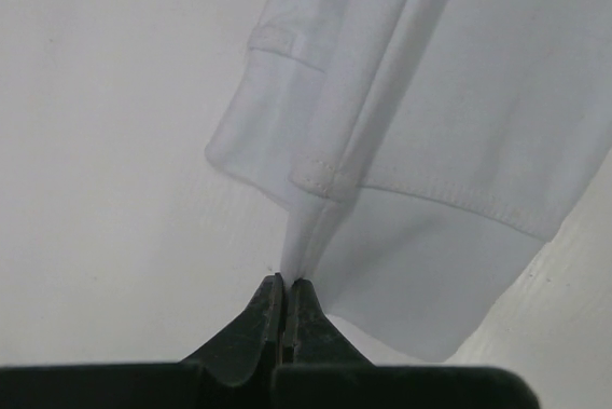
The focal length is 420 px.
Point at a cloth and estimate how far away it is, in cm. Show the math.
Location: (428, 119)
Edge pixels: (218, 167), (598, 167)
Size in the image = 598 − 218 = 380 px
True size ≈ 18.4 cm
Distance from the camera = focal length × true size / size in the image = 420 × 18.4 / 380 = 20.3 cm
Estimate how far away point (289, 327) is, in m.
0.097
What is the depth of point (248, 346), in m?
0.085
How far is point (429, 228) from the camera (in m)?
0.203
